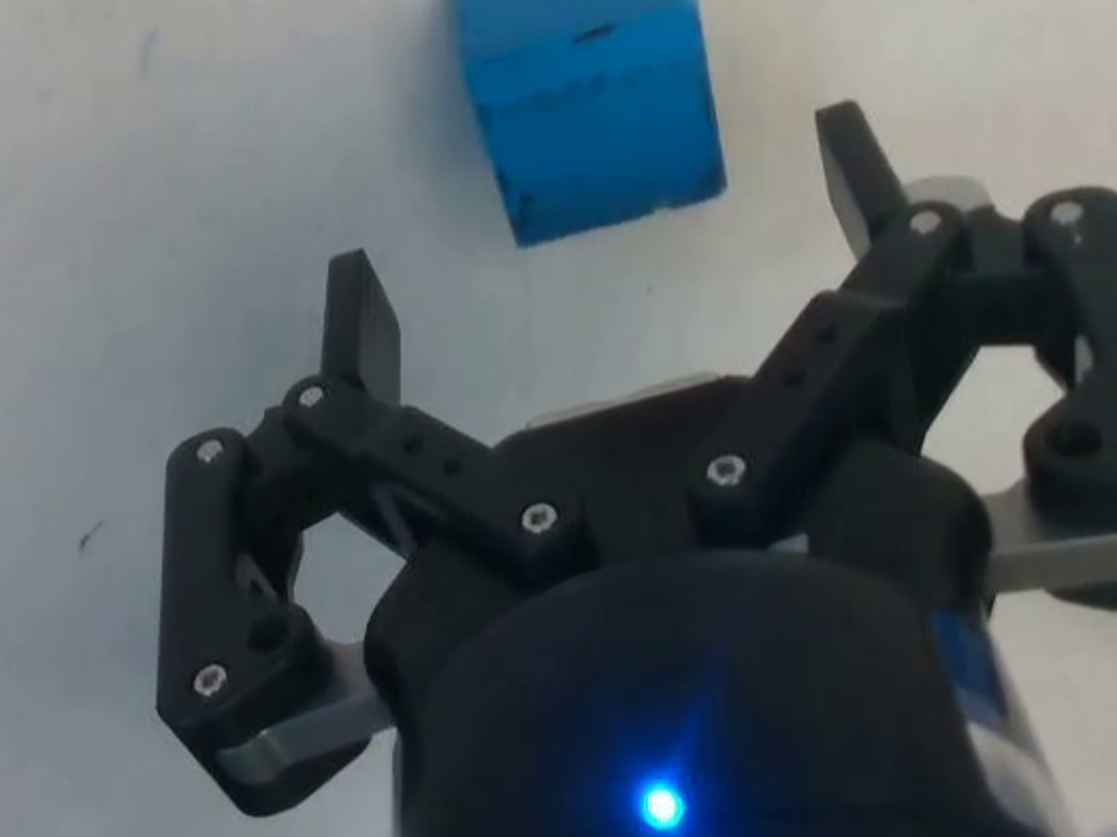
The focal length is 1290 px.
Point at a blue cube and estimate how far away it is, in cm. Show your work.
Position in the image: (578, 24)
Endpoints: (477, 112), (702, 46)
Size in pixels = sqrt((702 - 477)**2 + (112 - 46)**2) = 234 px
Physical size ~ 4.8 cm
Distance from the camera = focal length * physical size / size in pixels = 1290 * 4.8 / 234 = 26.5 cm
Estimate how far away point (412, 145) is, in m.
0.340
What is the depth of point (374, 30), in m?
0.320
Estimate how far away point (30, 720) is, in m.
0.492
